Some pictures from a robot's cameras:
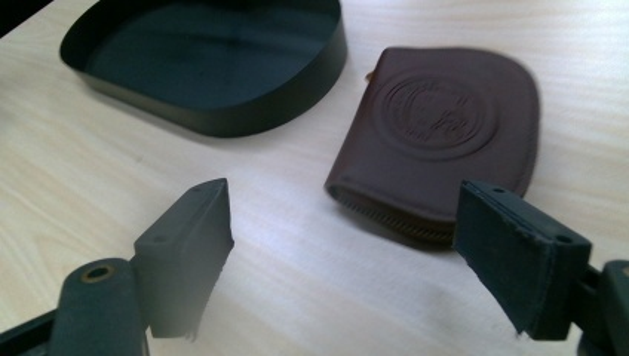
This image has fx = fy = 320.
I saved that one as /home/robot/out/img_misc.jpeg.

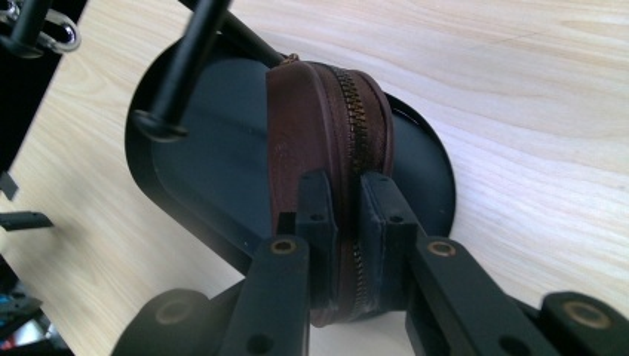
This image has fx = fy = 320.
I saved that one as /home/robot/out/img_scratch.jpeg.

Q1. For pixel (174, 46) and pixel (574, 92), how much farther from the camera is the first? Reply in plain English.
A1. Estimated 0.098m.

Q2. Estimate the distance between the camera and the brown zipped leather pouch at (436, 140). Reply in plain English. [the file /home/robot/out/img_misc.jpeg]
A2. I'd estimate 0.152m.

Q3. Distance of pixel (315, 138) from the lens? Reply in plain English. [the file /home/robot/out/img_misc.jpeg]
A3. About 0.206m.

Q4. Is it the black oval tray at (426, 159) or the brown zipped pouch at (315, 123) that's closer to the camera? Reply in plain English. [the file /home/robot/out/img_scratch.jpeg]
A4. The brown zipped pouch is closest.

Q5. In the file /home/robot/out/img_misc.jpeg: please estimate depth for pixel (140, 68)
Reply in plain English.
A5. Somewhere near 0.302m.

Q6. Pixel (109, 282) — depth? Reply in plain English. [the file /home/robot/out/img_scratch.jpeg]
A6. 0.312m from the camera.

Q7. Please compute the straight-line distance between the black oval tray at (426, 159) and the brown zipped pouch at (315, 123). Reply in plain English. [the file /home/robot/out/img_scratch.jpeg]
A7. About 0.127m, straight-line.

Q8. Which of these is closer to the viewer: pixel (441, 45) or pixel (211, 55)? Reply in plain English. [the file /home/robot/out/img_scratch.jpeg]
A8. Pixel (441, 45) is in front.

